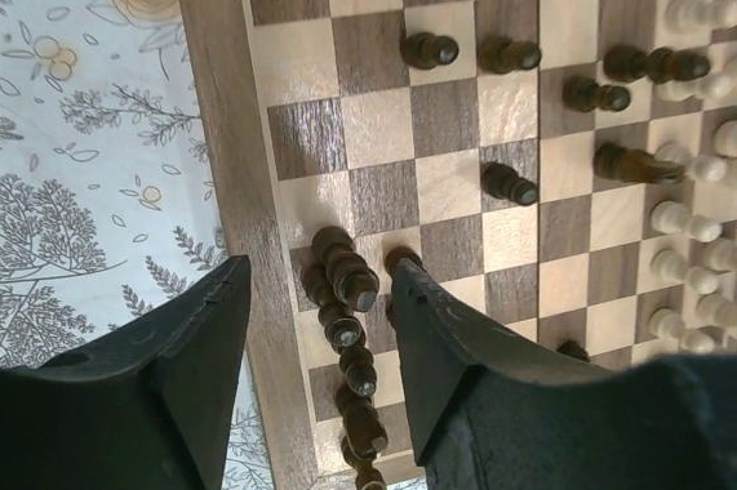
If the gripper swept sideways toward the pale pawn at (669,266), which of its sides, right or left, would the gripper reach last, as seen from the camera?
Right

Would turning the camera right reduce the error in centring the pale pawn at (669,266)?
Yes

